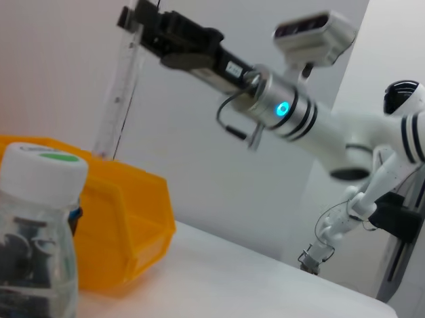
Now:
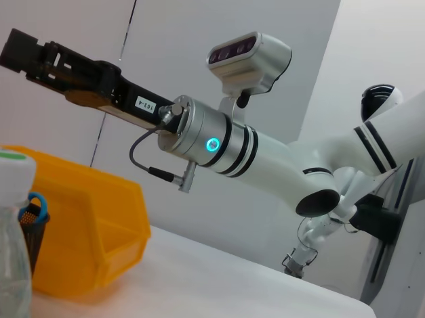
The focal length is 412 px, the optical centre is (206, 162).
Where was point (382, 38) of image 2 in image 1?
[408, 32]
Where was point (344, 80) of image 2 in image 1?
[367, 75]
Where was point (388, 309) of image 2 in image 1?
[405, 309]
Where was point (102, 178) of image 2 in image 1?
[129, 172]
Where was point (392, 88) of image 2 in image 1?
[416, 84]
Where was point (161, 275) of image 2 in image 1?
[184, 269]
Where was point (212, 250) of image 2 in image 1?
[233, 246]
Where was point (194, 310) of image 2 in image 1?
[218, 307]
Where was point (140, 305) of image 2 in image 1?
[165, 300]
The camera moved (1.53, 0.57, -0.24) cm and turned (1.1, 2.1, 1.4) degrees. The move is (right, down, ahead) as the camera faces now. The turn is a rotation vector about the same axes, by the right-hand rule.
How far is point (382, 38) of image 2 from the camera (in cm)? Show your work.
In image 1: (408, 32)
Lens distortion: small
With the camera's turn undone = (408, 32) rotated by (-1.1, -2.1, -1.4) degrees = (385, 38)
Shift in x = 385 - 382 = 3 px, too small to triangulate
Depth by eye ≈ 228.3 cm
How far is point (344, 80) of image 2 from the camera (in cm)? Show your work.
In image 1: (367, 75)
Lens distortion: small
With the camera's turn undone = (367, 75) rotated by (-1.1, -2.1, -1.4) degrees = (347, 81)
Shift in x = 347 - 344 = 3 px, too small to triangulate
Depth by eye ≈ 231.0 cm
